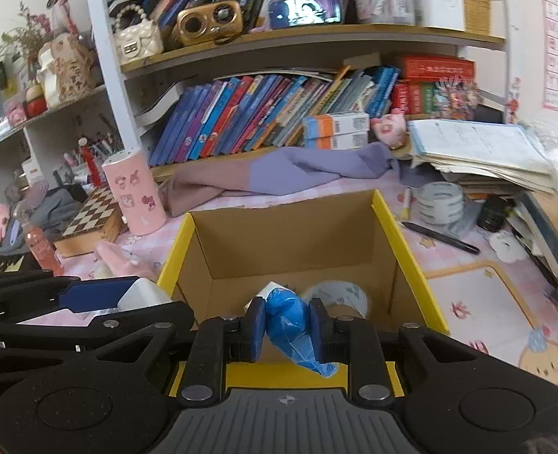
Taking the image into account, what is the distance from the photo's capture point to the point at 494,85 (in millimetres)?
602

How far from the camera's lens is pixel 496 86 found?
1.965ft

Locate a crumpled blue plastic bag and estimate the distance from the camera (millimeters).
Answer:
[291,320], 126 millimeters

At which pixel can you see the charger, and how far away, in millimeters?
(144,294), 147 millimeters

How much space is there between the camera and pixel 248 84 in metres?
0.662

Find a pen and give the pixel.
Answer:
(440, 237)

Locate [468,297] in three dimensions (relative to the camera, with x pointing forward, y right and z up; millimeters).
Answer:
(336, 251, -92)

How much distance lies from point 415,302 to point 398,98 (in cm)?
59.5

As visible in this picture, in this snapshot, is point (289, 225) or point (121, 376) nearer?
point (121, 376)

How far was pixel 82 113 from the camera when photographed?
0.872 m

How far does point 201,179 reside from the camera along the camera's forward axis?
2.105 feet

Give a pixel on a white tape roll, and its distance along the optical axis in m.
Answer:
[343,294], 0.342 m

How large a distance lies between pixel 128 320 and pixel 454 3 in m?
0.772

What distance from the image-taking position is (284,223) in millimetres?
382

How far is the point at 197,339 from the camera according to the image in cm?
8.4

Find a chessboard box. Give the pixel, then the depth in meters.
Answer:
(93,219), 0.567 meters

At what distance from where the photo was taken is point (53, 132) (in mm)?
790

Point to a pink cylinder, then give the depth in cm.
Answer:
[134,191], 52.3 cm

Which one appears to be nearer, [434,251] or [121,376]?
[121,376]

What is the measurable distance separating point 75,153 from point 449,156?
105.7cm

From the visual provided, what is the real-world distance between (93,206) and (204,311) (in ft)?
1.511

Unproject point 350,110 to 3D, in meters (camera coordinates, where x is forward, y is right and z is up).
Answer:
(0.683, 0.172, 0.283)

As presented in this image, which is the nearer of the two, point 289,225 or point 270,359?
point 270,359
